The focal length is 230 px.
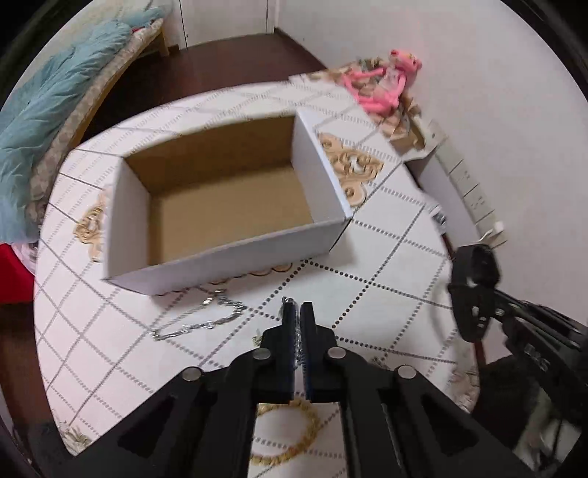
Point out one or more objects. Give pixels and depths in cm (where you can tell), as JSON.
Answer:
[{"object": "thin silver necklace", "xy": [198, 320]}, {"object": "box", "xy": [228, 205], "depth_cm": 21.7}, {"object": "bead bracelet", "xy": [294, 430]}, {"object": "table", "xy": [386, 257], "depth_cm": 21.4}]

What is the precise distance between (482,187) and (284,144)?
60.2 cm

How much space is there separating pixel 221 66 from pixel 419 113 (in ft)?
4.40

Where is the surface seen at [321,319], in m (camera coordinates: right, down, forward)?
(0.023, 0.061, 0.189)

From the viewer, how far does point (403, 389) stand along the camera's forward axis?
0.05 m

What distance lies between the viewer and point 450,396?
0.535ft

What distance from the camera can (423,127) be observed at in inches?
22.93

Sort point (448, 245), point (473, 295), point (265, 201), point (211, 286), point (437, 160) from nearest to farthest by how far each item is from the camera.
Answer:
point (473, 295) → point (211, 286) → point (265, 201) → point (437, 160) → point (448, 245)

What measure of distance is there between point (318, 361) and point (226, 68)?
5.595 feet

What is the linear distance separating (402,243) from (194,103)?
1.193ft

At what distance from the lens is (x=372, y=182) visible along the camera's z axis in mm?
246

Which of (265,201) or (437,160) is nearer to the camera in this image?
(265,201)

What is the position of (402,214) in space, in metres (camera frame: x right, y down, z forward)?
(0.122, -0.040, 0.234)

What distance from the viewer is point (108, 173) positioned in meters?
0.23

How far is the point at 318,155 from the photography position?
163 millimetres

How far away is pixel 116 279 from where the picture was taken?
4.69 inches

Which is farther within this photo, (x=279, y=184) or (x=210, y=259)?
(x=279, y=184)

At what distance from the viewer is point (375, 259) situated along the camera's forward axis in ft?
0.70
